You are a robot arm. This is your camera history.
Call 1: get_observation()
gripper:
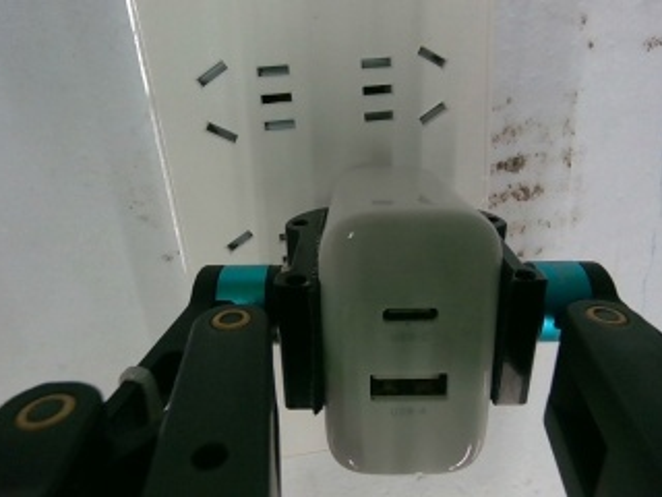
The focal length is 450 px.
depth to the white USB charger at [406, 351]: 8 cm.
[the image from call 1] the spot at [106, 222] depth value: 14 cm.
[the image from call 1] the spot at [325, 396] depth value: 9 cm.
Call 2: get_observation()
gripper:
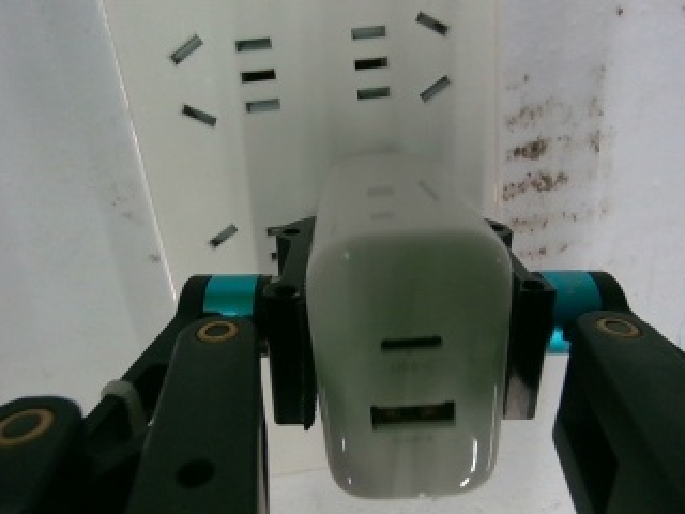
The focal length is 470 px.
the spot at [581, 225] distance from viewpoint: 15 cm.
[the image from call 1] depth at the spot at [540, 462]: 20 cm.
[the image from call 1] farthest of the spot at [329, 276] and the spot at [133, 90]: The spot at [133, 90].
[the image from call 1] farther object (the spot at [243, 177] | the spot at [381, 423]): The spot at [243, 177].
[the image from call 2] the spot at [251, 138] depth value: 11 cm.
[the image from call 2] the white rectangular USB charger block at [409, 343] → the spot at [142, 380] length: 4 cm.
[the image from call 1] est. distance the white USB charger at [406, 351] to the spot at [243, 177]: 6 cm.
